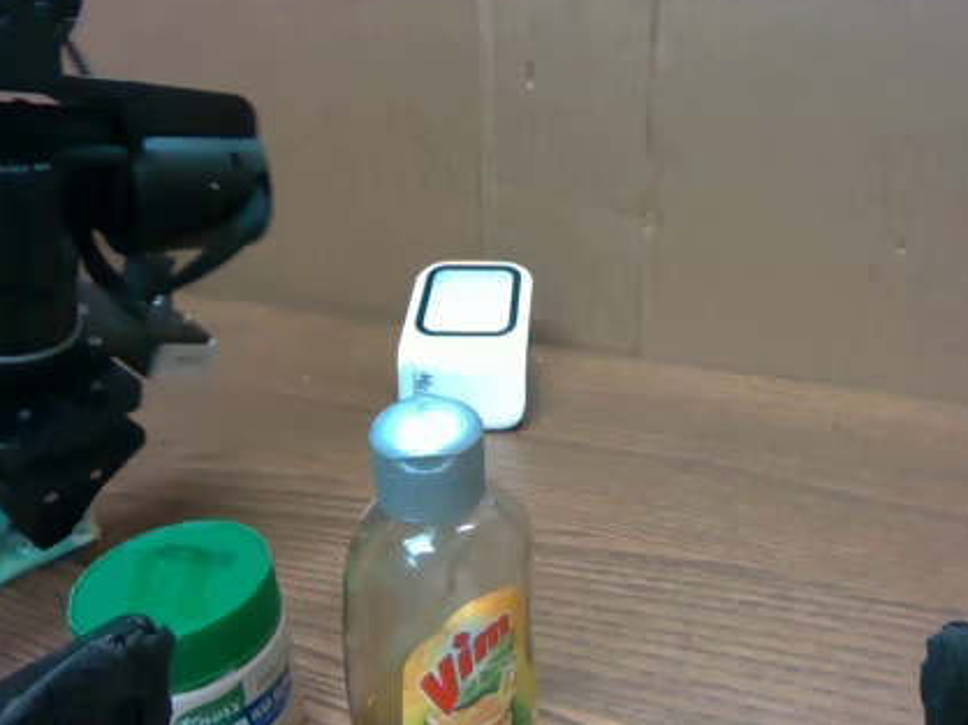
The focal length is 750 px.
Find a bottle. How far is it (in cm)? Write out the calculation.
Location: (441, 663)
Endpoints: (345, 602), (528, 597)
Span in pixels = √((528 − 345)² + (602 − 597)²) = 183 px
True span ≈ 5.5 cm
Depth = focal length × true span / span in pixels = 750 × 5.5 / 183 = 22.5 cm
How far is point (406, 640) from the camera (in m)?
0.216
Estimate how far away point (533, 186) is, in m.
0.633
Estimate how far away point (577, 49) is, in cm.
57.6
